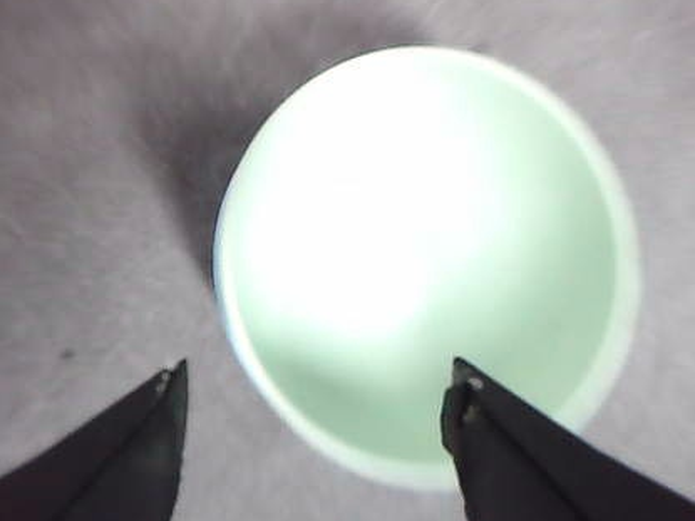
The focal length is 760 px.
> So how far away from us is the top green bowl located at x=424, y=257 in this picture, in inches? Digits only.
12.6
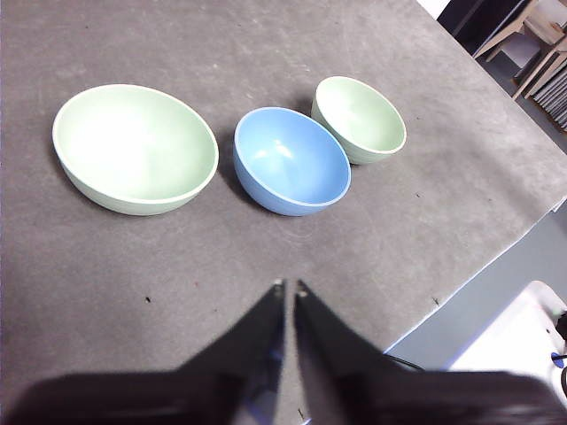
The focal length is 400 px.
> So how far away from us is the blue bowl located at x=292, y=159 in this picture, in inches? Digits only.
19.2
